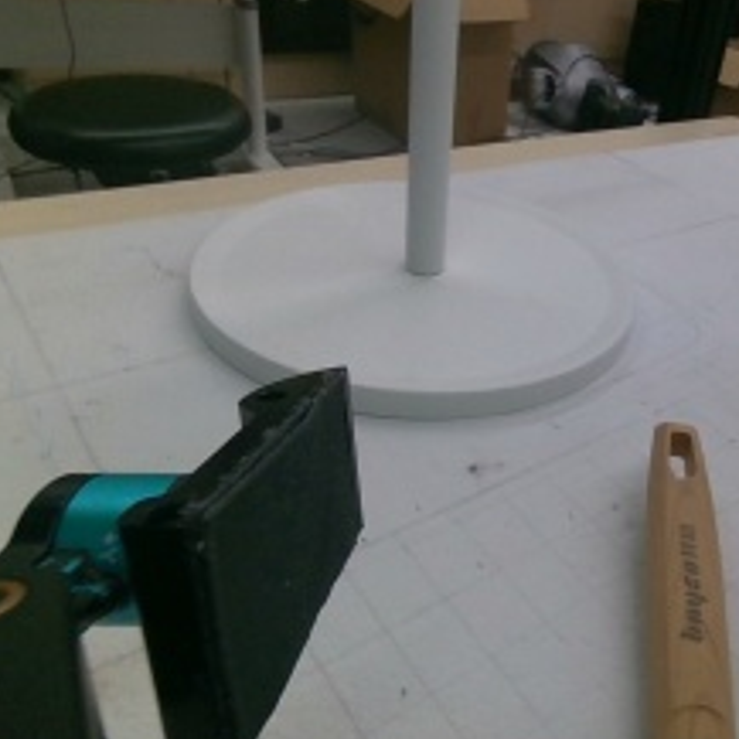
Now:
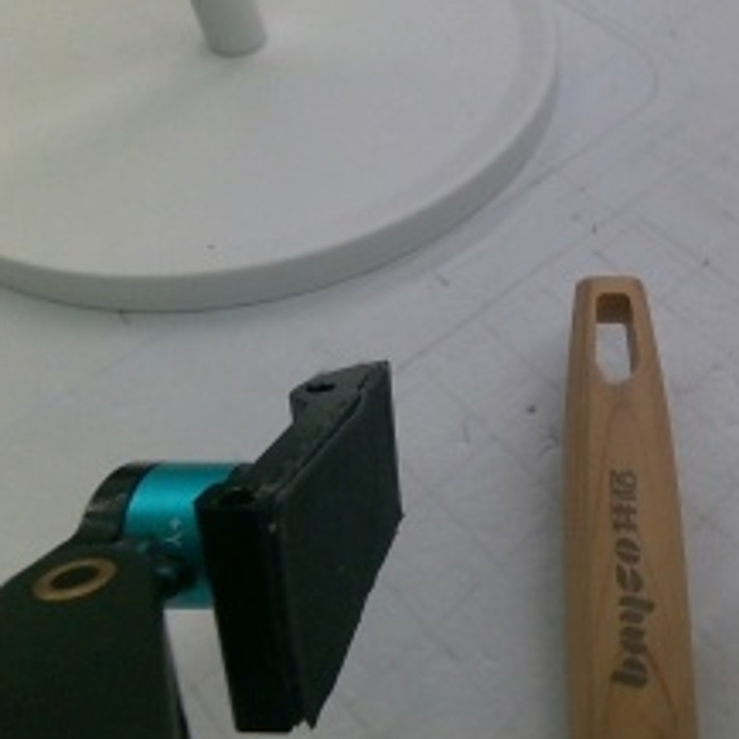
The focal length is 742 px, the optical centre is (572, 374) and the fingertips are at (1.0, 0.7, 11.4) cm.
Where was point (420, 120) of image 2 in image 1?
[544, 330]
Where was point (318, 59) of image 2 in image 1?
[477, 286]
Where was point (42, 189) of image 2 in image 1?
[297, 330]
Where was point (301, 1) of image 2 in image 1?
[470, 252]
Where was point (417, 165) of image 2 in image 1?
[543, 354]
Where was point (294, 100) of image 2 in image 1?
[461, 306]
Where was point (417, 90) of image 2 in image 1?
[542, 313]
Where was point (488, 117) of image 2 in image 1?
[590, 335]
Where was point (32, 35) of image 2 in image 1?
[293, 245]
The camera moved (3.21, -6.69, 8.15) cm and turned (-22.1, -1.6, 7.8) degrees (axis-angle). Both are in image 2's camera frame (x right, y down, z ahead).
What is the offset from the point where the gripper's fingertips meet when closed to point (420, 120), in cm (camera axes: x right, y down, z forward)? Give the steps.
Match in image 1: (544, 330)
Lens distortion: small
Without the rotation = (544, 330) rotated by (22.1, 1.6, -7.8) degrees = (536, 25)
Disparity in x = 536 - 420 = 116 px
Pixels from centre = 536 - 572 = -36 px
Depth = (focal length × move right - pixels from centre × move ahead) / disparity = (742 × 3.21 - (-36) × 8.15) / 116 = (2381.82 - (-293.4)) / 116 = 2675.22 / 116 = 23.1 cm
Right of the camera = (x - centre x) × depth / focal length = (420 - 572) × 23.1 / 742 = -4.7 cm
Down from the camera = (y - centre y) × depth / focal length = (120 - 374) × 23.1 / 742 = -7.9 cm
From the fingertips = (right, down, depth) - fingertips = (-4.7, -7.9, 23.1) - (1.0, 0.7, 11.4) = (-5.7, -8.6, 11.7) cm
Would the fingertips close on that exact spot? no
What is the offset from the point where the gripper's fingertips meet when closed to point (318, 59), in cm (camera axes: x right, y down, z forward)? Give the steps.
Match in image 1: (477, 286)
Lens distortion: small
Without the rotation = (477, 286) rotated by (22.1, 1.6, -7.8) degrees = (454, -18)
Disparity in x = 454 - 318 = 136 px
Pixels from centre = 454 - 572 = -118 px
Depth = (focal length × move right - pixels from centre × move ahead) / disparity = (742 × 3.21 - (-118) × 8.15) / 136 = (2381.82 - (-961.7)) / 136 = 3343.52 / 136 = 24.6 cm
Right of the camera = (x - centre x) × depth / focal length = (318 - 572) × 24.6 / 742 = -8.4 cm
Down from the camera = (y - centre y) × depth / focal length = (59 - 374) × 24.6 / 742 = -10.4 cm
From the fingertips = (right, down, depth) - fingertips = (-8.4, -10.4, 24.6) - (1.0, 0.7, 11.4) = (-9.4, -11.1, 13.2) cm
Would the fingertips close on that exact spot? no
